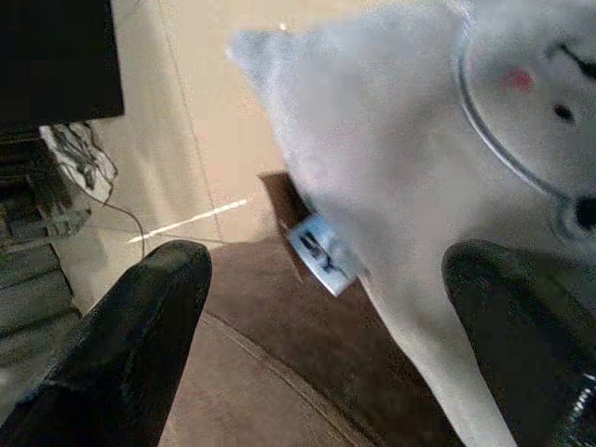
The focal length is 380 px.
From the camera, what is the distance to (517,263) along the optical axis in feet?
0.256

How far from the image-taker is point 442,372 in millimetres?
111

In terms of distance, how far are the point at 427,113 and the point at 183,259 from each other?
7.8 centimetres

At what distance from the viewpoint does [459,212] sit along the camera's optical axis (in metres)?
0.106

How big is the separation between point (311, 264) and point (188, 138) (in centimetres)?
80.5

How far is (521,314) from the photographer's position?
0.231 ft

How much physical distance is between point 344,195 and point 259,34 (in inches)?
3.01

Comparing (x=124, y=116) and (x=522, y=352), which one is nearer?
(x=522, y=352)

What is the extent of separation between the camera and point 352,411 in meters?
0.212

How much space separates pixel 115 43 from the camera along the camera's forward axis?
975 mm

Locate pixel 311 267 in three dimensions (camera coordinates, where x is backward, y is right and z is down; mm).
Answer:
(-140, 4, 16)

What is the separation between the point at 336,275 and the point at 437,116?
0.060 m

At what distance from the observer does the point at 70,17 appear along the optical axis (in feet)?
2.888

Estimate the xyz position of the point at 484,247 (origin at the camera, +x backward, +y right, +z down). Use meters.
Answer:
(-0.086, 0.041, 0.005)

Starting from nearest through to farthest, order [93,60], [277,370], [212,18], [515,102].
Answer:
[515,102], [277,370], [212,18], [93,60]

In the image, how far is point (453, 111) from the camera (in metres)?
0.107

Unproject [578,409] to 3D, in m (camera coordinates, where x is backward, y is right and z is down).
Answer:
(-0.062, 0.044, 0.030)

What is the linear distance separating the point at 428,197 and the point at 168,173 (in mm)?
983

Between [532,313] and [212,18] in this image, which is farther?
[212,18]

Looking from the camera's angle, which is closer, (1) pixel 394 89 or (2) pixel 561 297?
(2) pixel 561 297

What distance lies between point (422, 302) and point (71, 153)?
1456 mm

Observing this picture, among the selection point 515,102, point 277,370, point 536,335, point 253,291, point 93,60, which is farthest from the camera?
point 93,60

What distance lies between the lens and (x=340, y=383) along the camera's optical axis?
0.228m
